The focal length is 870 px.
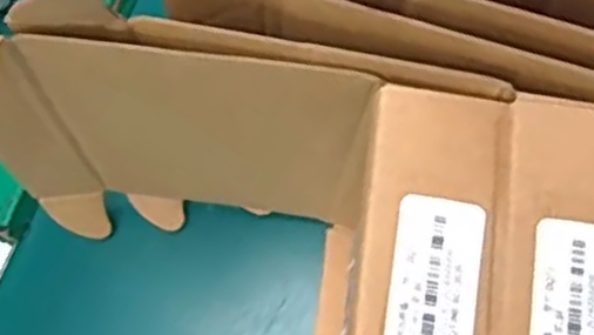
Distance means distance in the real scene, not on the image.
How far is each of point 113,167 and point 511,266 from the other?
17.1cm

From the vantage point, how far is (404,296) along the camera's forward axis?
0.170 meters

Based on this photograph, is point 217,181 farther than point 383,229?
Yes

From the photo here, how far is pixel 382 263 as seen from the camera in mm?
171

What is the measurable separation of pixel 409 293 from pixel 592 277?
33 millimetres

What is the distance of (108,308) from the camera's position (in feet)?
1.030

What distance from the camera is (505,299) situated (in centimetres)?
16.6

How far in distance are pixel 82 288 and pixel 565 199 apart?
0.200m

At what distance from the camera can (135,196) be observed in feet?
1.010

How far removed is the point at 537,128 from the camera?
0.571 feet

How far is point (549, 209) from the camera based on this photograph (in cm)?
17.0

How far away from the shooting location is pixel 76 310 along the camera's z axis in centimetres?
31.5

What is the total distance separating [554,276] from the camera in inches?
6.56

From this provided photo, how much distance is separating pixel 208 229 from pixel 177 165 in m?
0.028

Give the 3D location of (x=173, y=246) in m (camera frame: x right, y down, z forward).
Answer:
(-0.046, 0.029, 0.315)

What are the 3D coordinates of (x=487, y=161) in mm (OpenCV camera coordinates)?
(37, -1, 177)

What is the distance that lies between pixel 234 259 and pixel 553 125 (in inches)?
6.28

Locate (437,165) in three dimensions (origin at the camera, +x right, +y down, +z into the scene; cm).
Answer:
(2.8, 0.0, 17.6)

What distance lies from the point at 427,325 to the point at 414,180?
0.093 ft

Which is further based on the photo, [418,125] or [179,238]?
[179,238]

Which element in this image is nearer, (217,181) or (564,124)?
(564,124)
